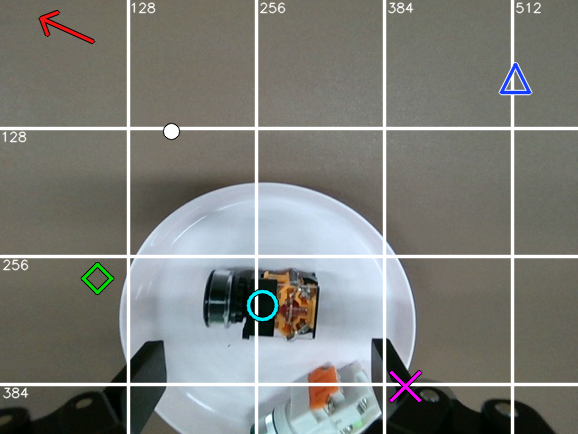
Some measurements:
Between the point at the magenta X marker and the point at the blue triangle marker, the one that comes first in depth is the point at the magenta X marker.
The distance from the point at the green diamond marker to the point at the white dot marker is 11 cm.
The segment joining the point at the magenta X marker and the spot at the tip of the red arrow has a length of 27 cm.
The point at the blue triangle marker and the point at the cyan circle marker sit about 20 cm from each other.
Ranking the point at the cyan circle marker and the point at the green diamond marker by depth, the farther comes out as the point at the green diamond marker.
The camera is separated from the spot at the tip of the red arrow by 21 cm.
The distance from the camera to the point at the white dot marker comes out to 22 cm.
